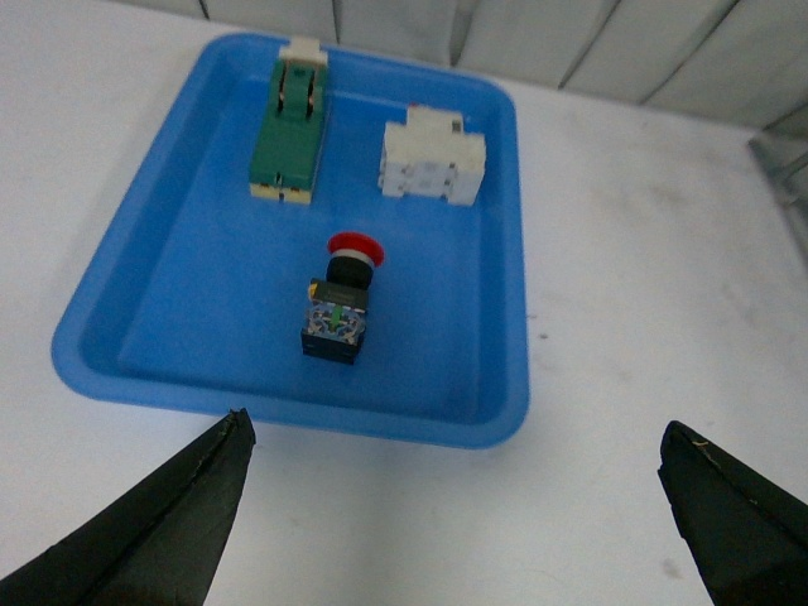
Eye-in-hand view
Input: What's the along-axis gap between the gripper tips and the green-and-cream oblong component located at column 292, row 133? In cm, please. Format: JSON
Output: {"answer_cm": 31.1}
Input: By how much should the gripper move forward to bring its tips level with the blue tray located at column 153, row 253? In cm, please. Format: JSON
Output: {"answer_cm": 22.2}
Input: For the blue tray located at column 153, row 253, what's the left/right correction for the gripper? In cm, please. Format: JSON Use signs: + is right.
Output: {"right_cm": -17.0}
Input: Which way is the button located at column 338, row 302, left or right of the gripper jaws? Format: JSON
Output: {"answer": "left"}
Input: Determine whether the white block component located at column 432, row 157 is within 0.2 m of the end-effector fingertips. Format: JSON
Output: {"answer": false}
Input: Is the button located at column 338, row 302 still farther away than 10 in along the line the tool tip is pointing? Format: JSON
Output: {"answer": false}
